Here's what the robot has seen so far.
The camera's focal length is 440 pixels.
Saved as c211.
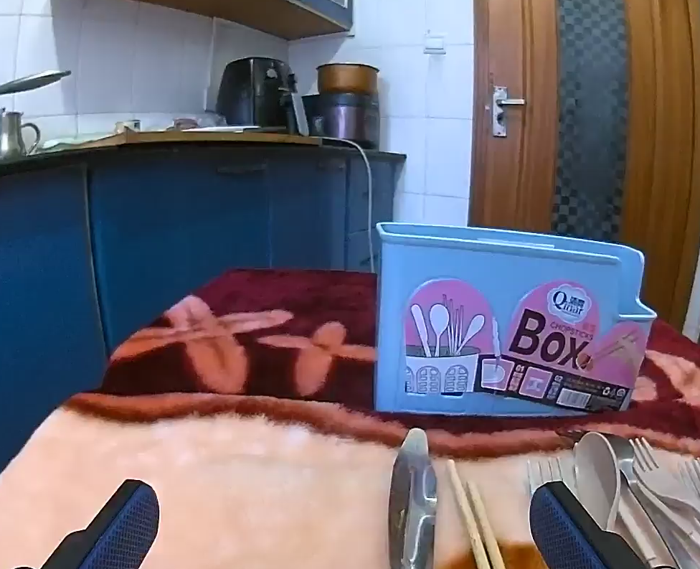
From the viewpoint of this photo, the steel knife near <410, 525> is 0.16 m away.
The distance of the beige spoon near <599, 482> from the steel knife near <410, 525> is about 0.09 m.
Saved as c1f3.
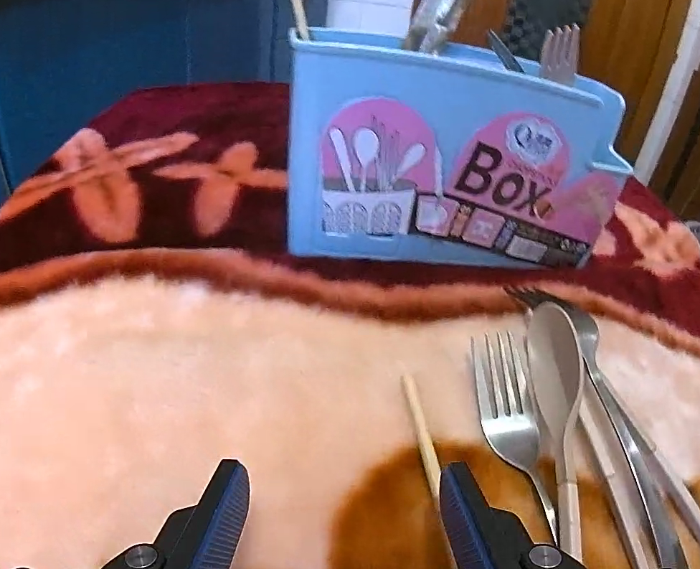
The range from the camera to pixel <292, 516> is 0.12 m.
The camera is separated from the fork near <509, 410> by 0.16 m.
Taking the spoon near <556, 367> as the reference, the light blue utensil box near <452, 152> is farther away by 0.03 m.
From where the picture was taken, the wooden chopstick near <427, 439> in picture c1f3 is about 0.14 m away.
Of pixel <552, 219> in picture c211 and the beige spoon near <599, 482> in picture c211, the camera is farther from pixel <552, 219> in picture c211.
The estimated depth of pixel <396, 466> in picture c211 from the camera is 0.19 m.
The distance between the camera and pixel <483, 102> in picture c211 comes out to 1.40 m.
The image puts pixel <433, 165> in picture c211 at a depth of 1.61 m.
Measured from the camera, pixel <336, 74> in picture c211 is 1.45 m away.
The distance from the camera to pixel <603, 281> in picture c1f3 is 0.24 m.
